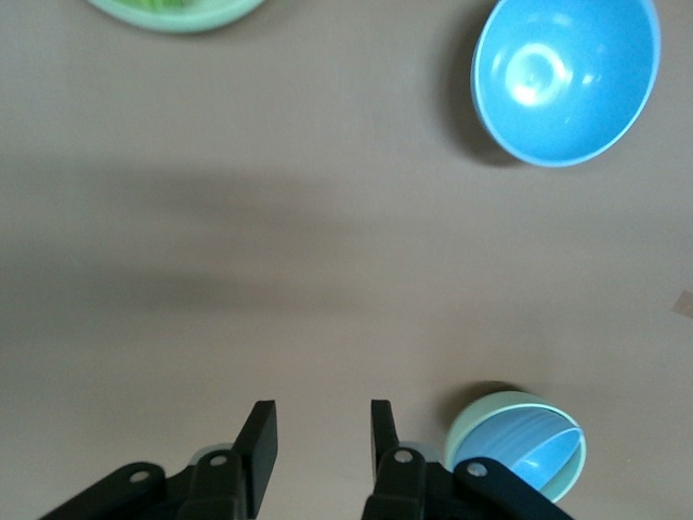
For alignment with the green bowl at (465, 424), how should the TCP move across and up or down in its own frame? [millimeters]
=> right 118 mm; down 107 mm
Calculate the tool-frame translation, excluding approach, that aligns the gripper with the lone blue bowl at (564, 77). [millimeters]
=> right 185 mm; up 198 mm
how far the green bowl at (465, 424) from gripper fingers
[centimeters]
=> 27.2 cm
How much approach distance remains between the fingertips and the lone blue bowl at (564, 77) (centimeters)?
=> 19.3 cm
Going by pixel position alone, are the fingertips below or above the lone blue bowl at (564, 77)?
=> below
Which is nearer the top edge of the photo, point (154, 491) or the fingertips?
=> the fingertips
